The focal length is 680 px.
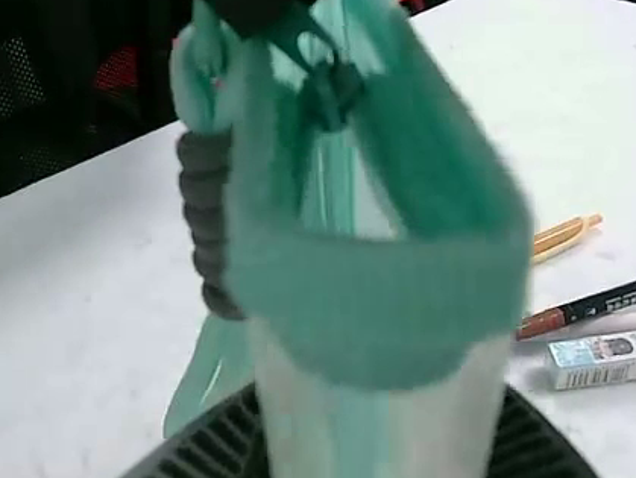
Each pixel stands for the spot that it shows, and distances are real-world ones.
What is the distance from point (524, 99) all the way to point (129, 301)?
309mm

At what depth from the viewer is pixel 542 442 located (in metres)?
0.11

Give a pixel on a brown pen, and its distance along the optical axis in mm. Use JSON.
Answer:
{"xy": [629, 295], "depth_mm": 315}

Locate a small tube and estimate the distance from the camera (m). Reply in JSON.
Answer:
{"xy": [617, 358], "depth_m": 0.290}

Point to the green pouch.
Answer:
(371, 292)

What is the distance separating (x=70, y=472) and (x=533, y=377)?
205mm

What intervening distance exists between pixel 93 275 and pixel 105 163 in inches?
4.82

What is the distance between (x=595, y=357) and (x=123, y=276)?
0.829 feet

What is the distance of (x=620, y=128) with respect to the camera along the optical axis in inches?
17.71

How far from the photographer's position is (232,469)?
0.10 metres

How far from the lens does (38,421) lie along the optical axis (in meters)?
0.32

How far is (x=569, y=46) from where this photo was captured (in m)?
0.55

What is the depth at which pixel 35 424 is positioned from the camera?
31.8 cm

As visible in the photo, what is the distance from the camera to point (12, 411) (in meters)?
0.33

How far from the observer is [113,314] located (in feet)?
1.21

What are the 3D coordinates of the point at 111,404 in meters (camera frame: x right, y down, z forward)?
(-0.095, 0.077, 0.321)

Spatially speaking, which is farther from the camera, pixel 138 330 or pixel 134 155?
pixel 134 155

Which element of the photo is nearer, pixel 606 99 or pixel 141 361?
pixel 141 361

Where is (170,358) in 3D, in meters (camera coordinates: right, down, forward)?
(-0.072, 0.059, 0.338)

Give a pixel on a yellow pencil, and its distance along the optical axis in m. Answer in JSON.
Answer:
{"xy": [566, 234], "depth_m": 0.367}
